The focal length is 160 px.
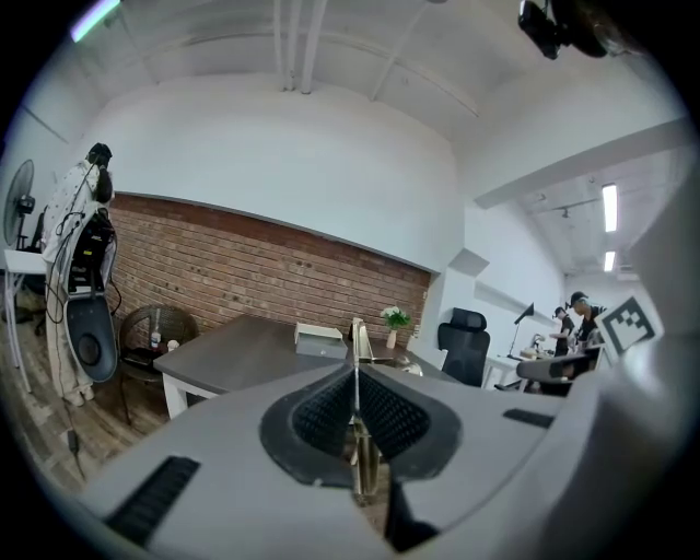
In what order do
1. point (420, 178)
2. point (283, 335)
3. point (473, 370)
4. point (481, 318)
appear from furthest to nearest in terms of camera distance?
point (420, 178) → point (481, 318) → point (473, 370) → point (283, 335)

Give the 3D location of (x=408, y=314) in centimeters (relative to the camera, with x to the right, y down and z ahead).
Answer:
(48.1, 29.7, 136.4)

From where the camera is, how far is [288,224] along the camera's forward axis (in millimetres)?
1027

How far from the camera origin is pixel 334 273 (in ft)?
3.95

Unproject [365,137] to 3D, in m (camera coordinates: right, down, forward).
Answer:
(0.115, -1.233, 1.159)

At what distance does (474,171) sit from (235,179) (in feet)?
6.66

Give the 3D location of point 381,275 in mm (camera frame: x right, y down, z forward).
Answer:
(229, -40, 1306)

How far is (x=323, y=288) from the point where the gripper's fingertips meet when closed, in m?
1.09

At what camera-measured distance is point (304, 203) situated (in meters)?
1.02

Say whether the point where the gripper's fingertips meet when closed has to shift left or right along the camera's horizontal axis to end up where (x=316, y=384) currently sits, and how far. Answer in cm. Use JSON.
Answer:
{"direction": "left", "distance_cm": 2.7}

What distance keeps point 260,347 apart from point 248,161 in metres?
1.23

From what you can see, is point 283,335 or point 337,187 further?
point 337,187

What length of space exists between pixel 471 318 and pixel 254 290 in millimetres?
1679

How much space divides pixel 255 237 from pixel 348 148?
3.286 ft

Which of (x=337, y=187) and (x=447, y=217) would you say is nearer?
(x=337, y=187)

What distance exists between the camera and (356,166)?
112.5 centimetres

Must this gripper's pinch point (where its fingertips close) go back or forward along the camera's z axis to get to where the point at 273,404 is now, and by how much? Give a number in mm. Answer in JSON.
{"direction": "back", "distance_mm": 55}

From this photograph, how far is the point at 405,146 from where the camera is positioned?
1266 mm

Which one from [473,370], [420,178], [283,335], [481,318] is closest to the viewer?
[283,335]

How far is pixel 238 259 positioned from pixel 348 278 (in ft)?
2.64

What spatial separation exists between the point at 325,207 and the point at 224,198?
698 mm

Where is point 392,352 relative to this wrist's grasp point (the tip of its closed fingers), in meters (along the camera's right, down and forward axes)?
(0.247, 0.416, 0.890)

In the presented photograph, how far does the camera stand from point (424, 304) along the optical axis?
1.41 metres

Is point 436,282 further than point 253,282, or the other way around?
point 436,282

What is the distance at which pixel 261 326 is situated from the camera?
0.89 meters

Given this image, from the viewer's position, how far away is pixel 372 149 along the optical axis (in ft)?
3.84

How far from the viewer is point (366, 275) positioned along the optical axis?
4.178 feet
